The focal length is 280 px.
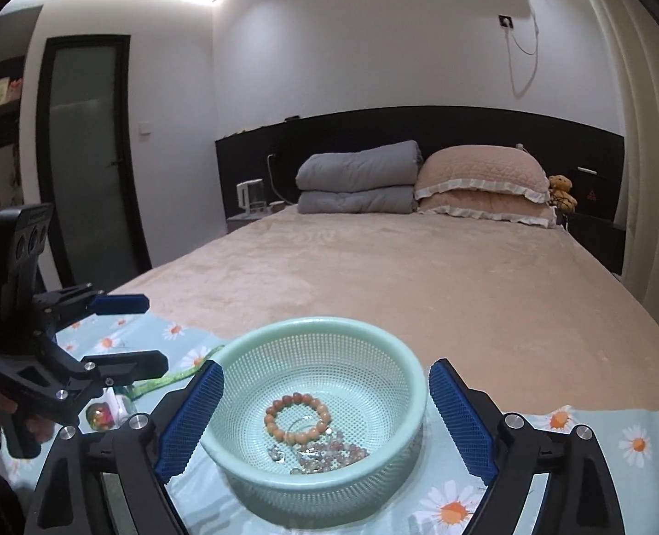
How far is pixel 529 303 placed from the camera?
0.43m

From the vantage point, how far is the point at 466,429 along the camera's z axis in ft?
0.24

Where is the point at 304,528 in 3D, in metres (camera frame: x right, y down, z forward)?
(-0.019, 0.209, 0.155)

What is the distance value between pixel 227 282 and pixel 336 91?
1.57 metres

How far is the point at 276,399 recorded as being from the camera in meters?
0.30

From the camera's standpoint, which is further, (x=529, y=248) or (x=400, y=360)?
(x=529, y=248)

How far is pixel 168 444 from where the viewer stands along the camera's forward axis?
2.36 inches

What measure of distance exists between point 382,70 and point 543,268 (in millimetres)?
1530

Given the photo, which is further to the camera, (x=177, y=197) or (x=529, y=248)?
(x=177, y=197)

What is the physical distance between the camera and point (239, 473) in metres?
0.14

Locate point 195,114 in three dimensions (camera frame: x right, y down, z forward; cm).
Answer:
(-106.9, -126.9, 188.0)

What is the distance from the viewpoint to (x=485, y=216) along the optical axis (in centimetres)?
111.2

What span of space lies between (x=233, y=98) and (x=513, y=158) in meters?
2.06

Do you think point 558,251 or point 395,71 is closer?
point 558,251

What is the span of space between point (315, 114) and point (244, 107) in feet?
2.15

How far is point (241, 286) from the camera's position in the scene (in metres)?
0.61

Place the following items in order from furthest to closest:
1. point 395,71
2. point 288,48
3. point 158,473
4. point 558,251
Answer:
point 288,48 → point 395,71 → point 558,251 → point 158,473

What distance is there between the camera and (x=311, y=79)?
165.0 cm

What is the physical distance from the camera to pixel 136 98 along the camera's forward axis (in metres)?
1.37

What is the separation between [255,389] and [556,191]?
5.374 ft

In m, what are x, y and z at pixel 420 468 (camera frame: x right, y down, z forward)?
(0.082, 0.174, 0.194)

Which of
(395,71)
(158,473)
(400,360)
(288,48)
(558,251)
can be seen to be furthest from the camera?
(288,48)

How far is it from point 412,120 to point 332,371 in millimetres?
1574
